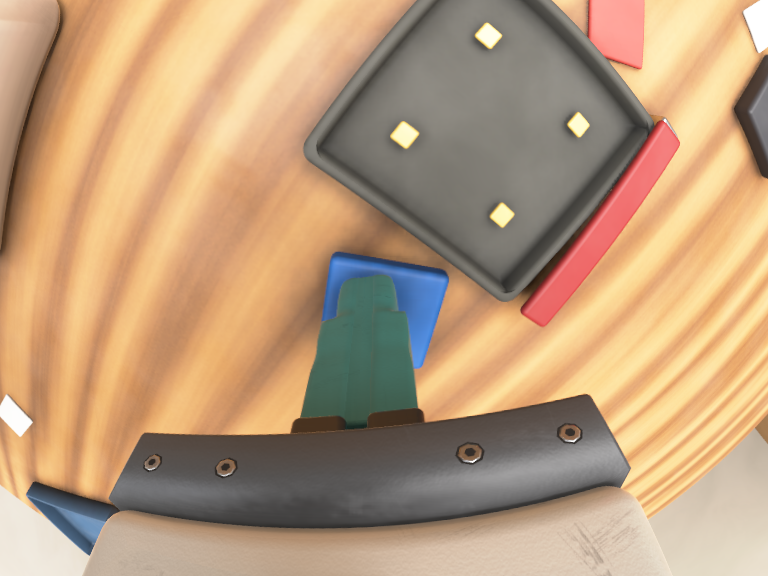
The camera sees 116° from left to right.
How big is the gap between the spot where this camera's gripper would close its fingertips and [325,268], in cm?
2.7

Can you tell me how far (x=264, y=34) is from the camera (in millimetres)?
116

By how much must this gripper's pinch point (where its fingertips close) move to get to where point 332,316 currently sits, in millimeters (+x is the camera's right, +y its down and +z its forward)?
(-17, 5, 7)

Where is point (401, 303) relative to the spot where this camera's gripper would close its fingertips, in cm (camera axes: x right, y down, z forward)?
(1.2, -0.1, 0.5)

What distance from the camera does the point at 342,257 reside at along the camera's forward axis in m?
0.150

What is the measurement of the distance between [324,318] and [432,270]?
5.0 cm

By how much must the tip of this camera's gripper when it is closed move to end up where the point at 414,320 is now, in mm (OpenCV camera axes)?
(18, 6, 9)

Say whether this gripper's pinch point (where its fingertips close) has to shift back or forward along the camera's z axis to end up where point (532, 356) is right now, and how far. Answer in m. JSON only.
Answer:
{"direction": "forward", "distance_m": 0.034}

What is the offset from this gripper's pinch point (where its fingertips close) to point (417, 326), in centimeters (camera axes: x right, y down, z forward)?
(1.9, 0.9, 1.1)

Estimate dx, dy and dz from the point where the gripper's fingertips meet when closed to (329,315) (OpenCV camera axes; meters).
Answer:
(-0.018, 0.004, 0.006)

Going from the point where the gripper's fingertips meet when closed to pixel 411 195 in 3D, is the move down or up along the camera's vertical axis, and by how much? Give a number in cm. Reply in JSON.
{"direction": "up", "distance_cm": 4.4}

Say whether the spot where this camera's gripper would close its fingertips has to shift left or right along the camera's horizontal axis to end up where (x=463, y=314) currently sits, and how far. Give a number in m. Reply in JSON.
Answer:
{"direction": "right", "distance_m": 0.042}

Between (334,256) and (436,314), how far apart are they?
0.164ft

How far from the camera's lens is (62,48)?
0.341ft

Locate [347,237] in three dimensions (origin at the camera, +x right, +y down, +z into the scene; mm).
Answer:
(-15, -21, 155)

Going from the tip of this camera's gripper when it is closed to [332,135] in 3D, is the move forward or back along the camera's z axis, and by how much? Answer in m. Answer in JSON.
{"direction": "back", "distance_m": 0.021}

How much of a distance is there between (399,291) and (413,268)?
0.011 metres

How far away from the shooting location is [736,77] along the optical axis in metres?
0.116

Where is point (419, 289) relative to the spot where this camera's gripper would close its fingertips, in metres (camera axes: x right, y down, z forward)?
(0.020, -0.007, 0.002)

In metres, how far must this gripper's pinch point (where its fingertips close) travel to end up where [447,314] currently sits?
0.040
